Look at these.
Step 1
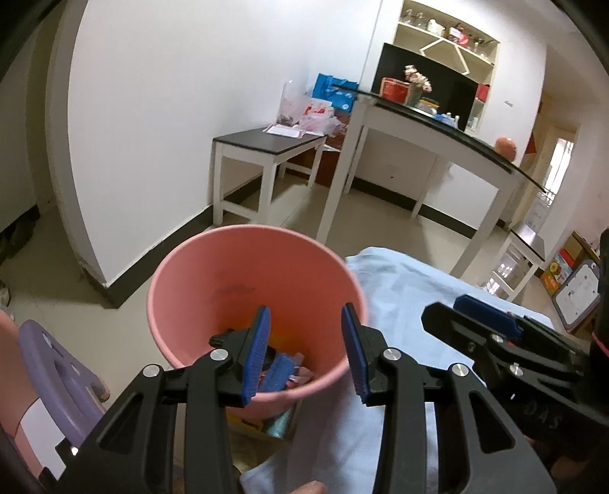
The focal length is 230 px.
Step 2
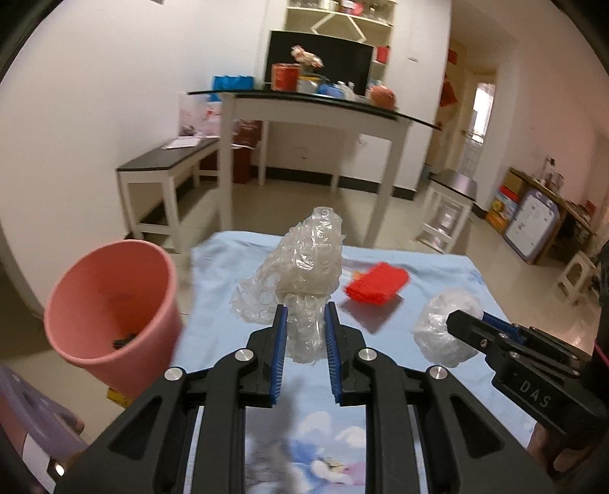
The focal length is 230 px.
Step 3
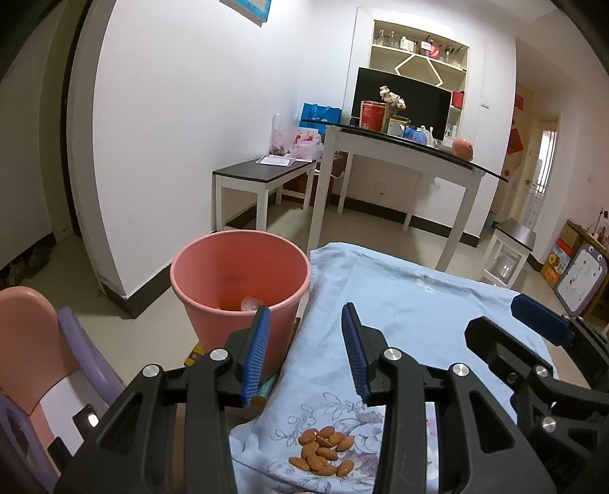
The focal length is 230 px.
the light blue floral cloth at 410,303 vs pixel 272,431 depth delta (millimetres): 204
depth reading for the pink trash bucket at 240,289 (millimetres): 493
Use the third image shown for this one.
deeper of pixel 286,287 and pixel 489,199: pixel 489,199
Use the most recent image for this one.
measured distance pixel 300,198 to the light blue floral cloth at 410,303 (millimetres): 1774
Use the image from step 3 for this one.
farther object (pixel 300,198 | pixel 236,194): pixel 300,198
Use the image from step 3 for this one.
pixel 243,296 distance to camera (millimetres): 501
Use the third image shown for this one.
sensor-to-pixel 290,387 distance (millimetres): 224
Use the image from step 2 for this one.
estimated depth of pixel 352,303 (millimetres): 321
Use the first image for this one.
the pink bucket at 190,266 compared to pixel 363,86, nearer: pink bucket at 190,266
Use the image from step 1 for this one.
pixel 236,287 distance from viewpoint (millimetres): 346
